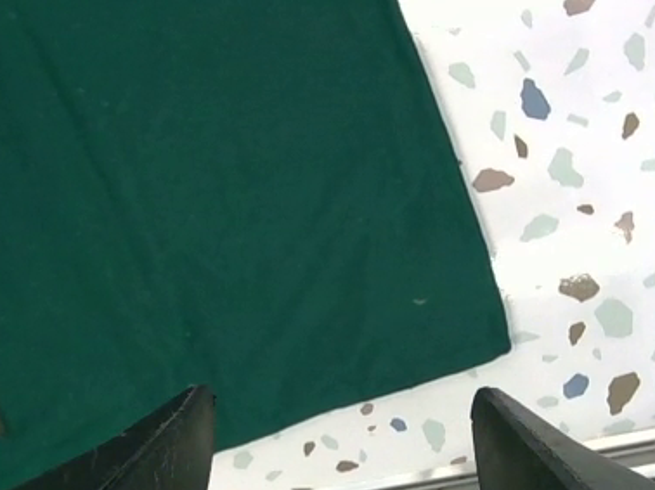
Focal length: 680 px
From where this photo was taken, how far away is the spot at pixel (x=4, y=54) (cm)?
Maybe 37.9 centimeters.

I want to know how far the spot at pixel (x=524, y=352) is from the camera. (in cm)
Around 37.2 centimeters.

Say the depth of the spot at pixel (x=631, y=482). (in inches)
Somewhere near 3.5 inches.

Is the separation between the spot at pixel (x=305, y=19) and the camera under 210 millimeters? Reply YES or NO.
NO

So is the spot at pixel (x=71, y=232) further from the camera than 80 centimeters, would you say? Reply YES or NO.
NO

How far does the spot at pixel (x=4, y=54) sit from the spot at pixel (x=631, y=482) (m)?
Around 0.385 meters, point to point.

